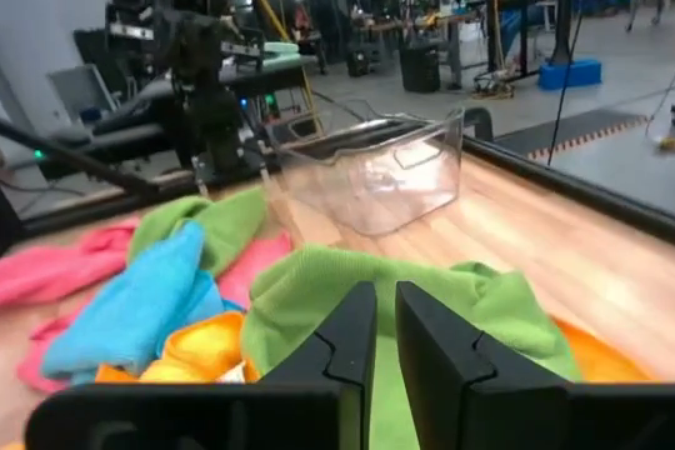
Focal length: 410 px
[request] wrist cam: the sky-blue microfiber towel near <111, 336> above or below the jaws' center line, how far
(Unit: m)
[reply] 0.127 meters down
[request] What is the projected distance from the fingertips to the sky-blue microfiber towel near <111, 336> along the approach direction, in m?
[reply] 0.158 meters
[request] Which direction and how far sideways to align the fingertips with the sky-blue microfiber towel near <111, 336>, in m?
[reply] 0.192 meters left
